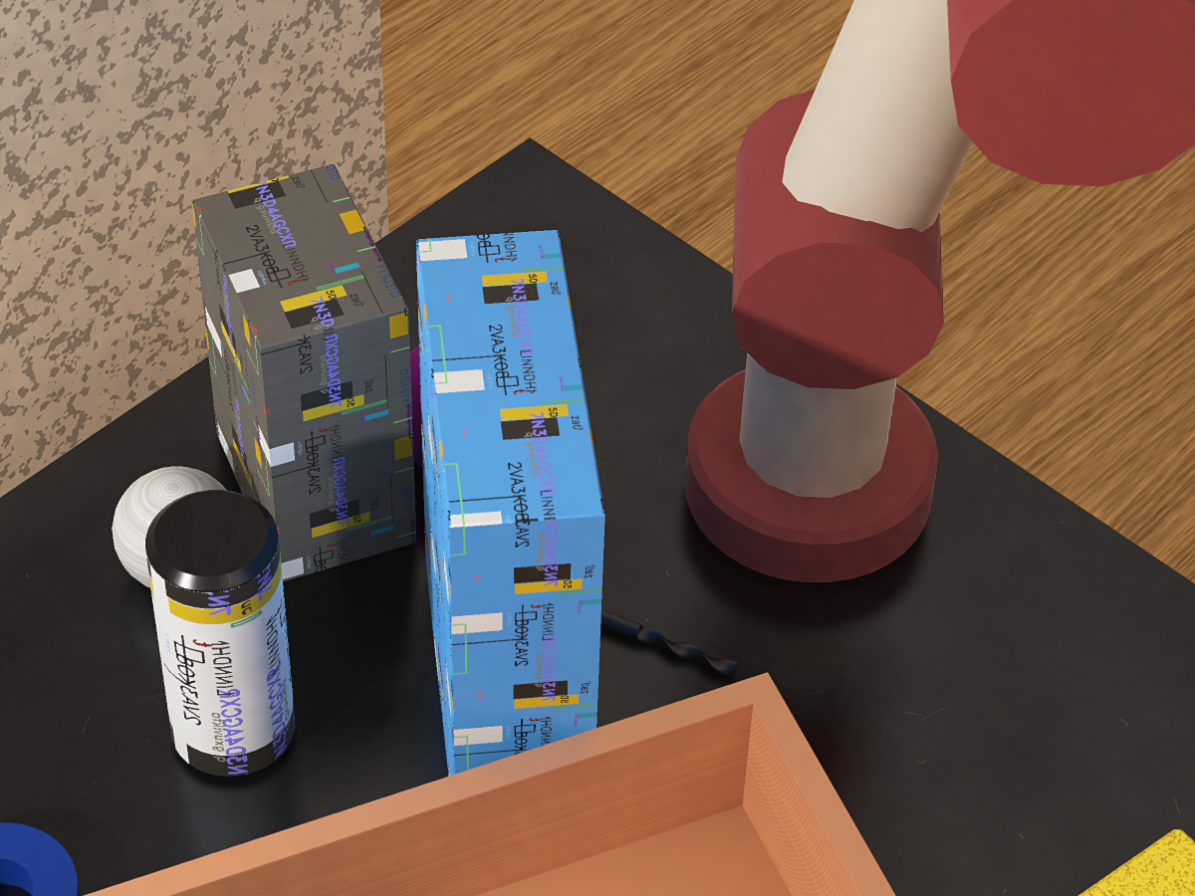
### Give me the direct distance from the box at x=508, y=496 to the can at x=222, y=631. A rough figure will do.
About 16 centimeters.

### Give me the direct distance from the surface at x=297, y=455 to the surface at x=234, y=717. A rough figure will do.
About 12 centimeters.

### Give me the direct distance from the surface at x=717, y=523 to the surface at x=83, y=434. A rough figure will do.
About 43 centimeters.

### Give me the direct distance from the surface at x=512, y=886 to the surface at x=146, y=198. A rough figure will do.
About 48 centimeters.

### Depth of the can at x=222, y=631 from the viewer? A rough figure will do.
About 118 centimeters.

